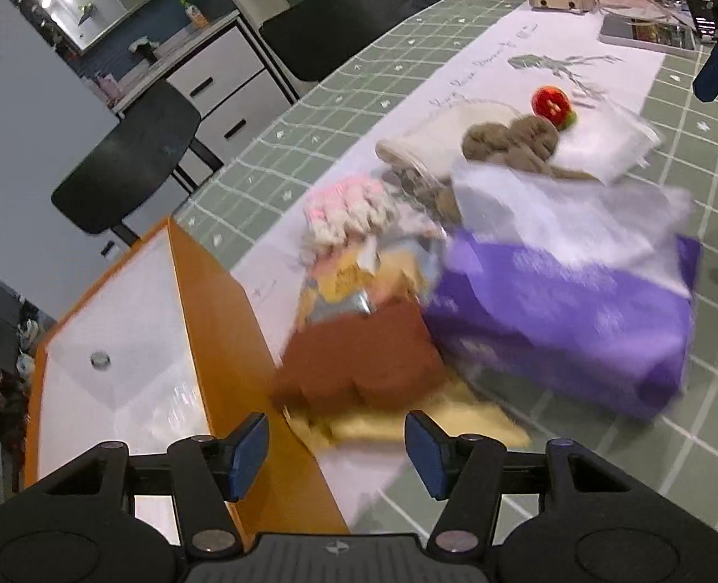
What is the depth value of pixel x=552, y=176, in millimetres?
Depth: 299 millimetres.

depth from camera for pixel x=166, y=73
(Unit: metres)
That's 1.604 metres.

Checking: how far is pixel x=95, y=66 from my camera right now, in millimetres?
Its depth is about 1658 millimetres.

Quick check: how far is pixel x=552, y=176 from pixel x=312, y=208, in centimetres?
About 21.6 centimetres apart.

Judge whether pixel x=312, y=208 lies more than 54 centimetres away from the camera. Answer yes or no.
no

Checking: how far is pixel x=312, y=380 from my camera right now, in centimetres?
Around 25.5 centimetres.

